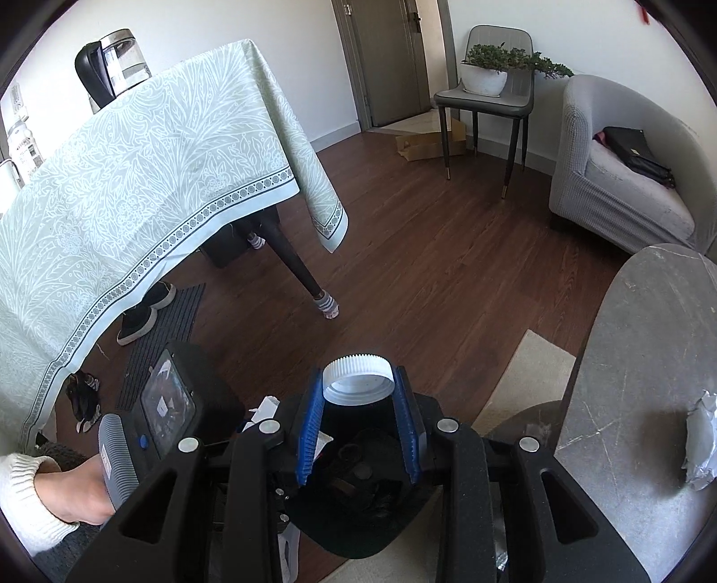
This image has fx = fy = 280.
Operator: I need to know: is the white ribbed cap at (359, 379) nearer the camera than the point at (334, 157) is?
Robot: yes
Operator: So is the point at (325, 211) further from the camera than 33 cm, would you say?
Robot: yes
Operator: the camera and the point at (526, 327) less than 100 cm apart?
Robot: yes
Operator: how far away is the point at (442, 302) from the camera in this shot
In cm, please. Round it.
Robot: Maybe 77 cm.
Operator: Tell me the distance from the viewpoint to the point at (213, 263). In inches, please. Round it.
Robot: The depth is 42 in.
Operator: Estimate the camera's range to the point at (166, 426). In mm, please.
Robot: I'd say 118 mm.
